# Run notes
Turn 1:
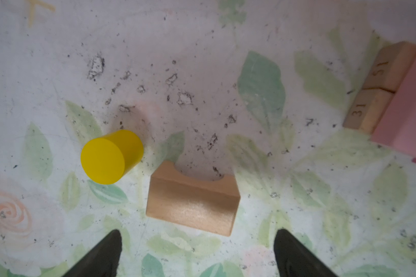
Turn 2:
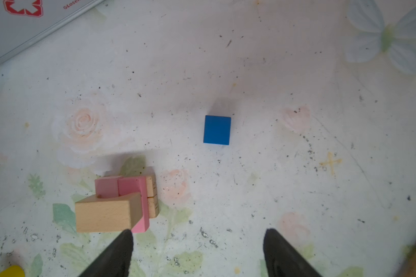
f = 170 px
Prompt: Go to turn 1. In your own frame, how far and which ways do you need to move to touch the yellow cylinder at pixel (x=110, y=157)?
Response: left 0.054m, up 0.030m, forward 0.032m

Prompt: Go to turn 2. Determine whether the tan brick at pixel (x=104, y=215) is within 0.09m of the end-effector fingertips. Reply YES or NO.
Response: NO

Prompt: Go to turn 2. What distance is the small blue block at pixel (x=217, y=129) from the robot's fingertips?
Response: 0.120m

